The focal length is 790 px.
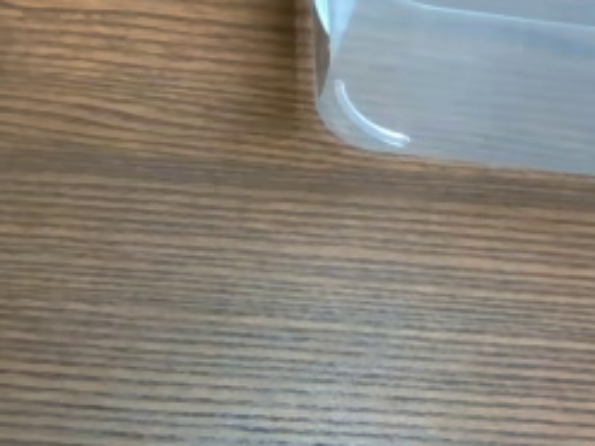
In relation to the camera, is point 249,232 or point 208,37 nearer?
point 249,232

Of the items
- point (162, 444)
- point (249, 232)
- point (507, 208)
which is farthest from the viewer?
point (507, 208)

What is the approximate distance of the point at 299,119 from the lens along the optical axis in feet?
0.82

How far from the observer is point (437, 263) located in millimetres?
233

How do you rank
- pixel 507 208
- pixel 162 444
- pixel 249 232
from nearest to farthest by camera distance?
pixel 162 444 < pixel 249 232 < pixel 507 208

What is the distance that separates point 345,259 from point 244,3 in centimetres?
10.4

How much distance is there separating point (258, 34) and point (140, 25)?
4.0 centimetres

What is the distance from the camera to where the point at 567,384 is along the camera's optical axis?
221 mm

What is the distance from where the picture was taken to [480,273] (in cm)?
23.4

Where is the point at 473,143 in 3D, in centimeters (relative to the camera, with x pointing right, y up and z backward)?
(5.3, 2.5, -24.5)

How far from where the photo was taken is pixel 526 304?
0.23 metres

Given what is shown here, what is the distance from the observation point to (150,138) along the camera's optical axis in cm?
23.7

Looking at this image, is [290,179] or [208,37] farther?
[208,37]

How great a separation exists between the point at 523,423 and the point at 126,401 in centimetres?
10.3

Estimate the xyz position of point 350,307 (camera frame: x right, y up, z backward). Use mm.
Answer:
(14, -23, -220)

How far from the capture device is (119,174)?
0.748ft

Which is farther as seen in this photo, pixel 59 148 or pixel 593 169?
pixel 593 169

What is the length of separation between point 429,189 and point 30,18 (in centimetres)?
14.3

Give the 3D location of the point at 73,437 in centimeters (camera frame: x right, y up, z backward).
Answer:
(-5.5, -5.2, -18.8)

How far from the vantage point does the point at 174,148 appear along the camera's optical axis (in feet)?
0.78

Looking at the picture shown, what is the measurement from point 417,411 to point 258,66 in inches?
4.76

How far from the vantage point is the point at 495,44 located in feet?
0.68

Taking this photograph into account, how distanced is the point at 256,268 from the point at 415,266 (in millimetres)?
46
